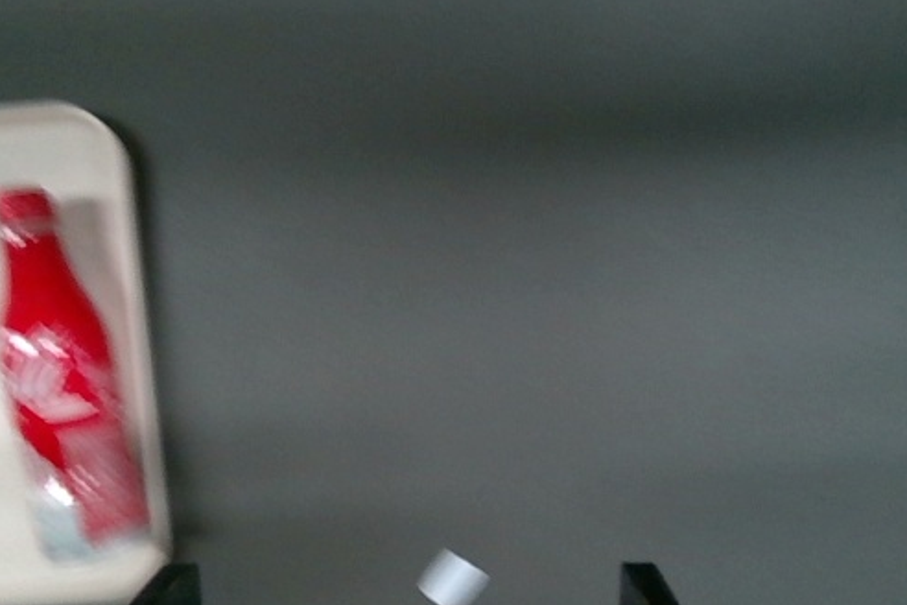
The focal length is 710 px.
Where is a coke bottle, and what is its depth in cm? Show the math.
Location: (56, 360)
Edge pixels: (16, 188), (100, 553)
Span in the image = √((100 - 16)² + (553 - 188)²) = 375 px
Actual span ≈ 18.2 cm
Distance = focal length · actual span / span in the image = 710 · 18.2 / 375 = 34.5 cm
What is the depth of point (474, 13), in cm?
37.0
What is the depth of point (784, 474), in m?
0.390
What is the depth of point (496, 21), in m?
0.370
